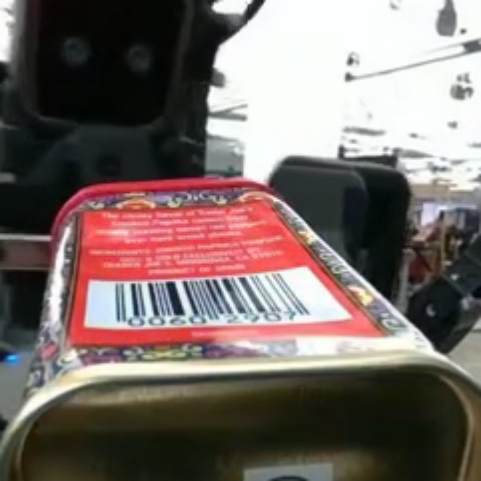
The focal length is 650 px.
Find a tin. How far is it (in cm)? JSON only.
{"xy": [246, 462], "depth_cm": 6.4}
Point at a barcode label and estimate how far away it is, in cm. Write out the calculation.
Pixel: (274, 298)
Opposite edges: (87, 307), (332, 294)
Size in the image = sqrt((332 - 87)^2 + (307 - 294)^2) = 245 px
True size: about 2.8 cm
Distance from the camera = focal length * true size / size in the image = 650 * 2.8 / 245 = 7.4 cm
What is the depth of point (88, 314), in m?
0.072
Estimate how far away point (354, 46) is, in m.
4.973
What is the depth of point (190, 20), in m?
0.181
